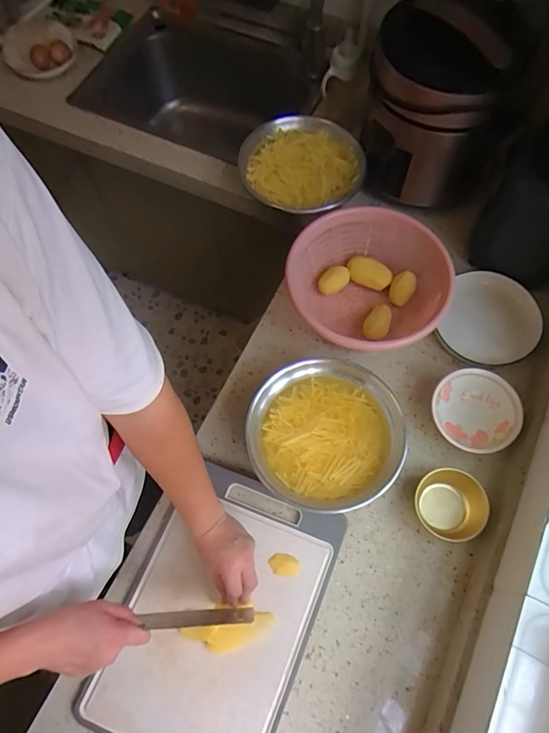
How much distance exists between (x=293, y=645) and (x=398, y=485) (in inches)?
12.14

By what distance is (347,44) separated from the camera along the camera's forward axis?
0.90 m

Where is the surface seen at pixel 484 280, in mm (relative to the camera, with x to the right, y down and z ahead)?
(420, -161, 857)

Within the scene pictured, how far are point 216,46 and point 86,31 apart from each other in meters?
0.31

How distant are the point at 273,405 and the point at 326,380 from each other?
0.336 ft

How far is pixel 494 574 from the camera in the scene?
0.58 meters

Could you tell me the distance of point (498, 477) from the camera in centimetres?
69.6

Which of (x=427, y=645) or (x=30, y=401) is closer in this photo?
(x=30, y=401)

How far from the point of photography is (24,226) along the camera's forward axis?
273 millimetres

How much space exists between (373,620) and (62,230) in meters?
0.65

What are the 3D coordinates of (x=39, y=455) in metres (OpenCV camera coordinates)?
(-0.190, 0.075, 0.341)

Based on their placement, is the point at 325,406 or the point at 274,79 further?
the point at 274,79

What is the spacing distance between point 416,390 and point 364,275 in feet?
0.83

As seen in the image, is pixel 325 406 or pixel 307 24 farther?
pixel 307 24

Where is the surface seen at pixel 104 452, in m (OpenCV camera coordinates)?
(-0.188, 0.099, 0.465)

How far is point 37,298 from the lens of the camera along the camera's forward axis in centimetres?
28.8

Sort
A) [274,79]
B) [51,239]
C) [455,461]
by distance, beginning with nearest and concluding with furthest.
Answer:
1. [51,239]
2. [455,461]
3. [274,79]

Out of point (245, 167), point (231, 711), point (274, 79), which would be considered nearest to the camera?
point (231, 711)

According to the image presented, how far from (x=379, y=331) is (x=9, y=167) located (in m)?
0.65

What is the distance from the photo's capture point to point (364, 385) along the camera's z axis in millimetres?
712

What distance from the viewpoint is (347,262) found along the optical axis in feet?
2.88

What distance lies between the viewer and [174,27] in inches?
49.16

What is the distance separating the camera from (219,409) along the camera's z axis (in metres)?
0.77
